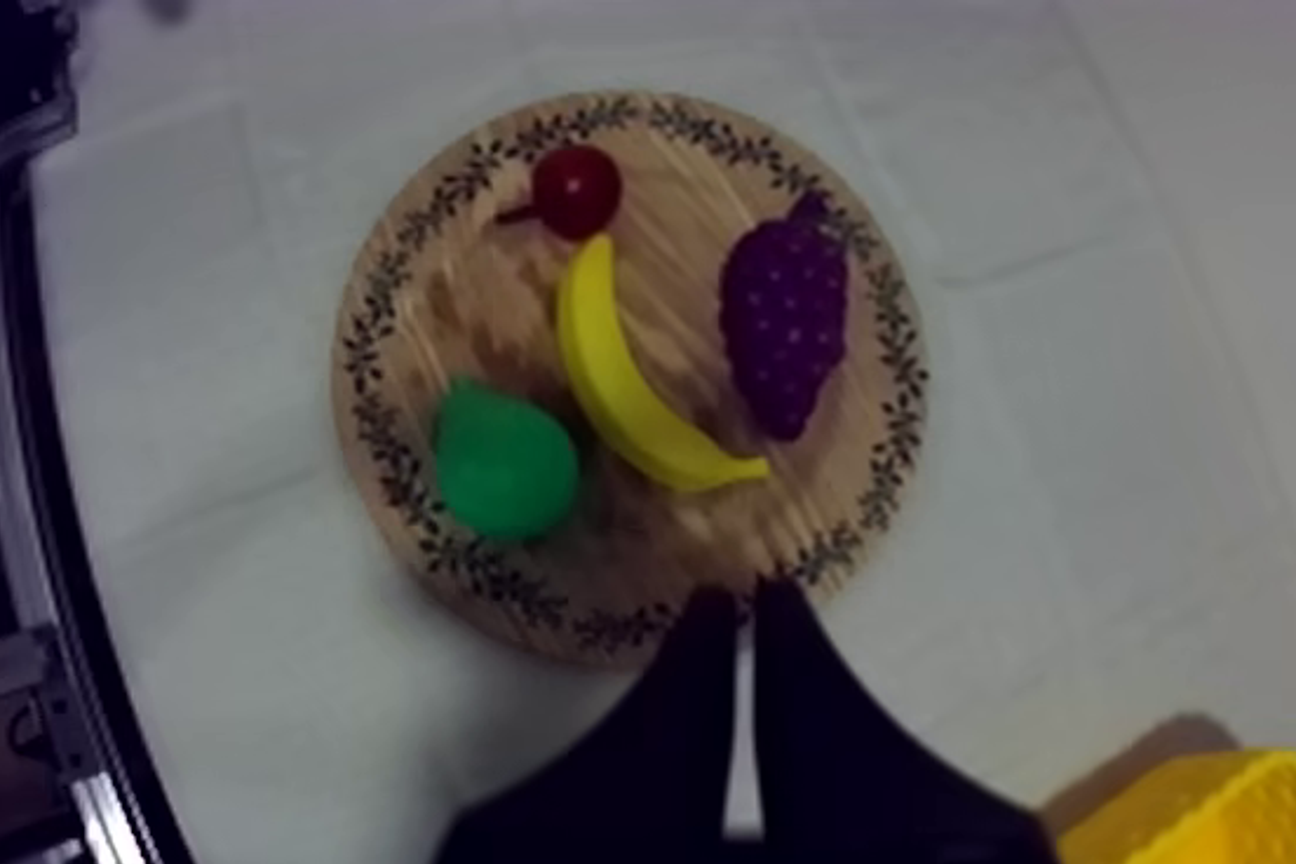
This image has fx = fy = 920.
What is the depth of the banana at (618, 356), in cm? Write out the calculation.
Actual size ≈ 12.4 cm
Endpoints: (563, 277), (711, 488)
Apparent size = √((711 - 563)² + (488 - 277)²) = 258 px
Distance from the camera = focal length × actual size / apparent size = 920 × 12.4 / 258 = 44.2 cm
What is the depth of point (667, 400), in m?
0.454
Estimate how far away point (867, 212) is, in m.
0.492
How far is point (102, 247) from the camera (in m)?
0.384
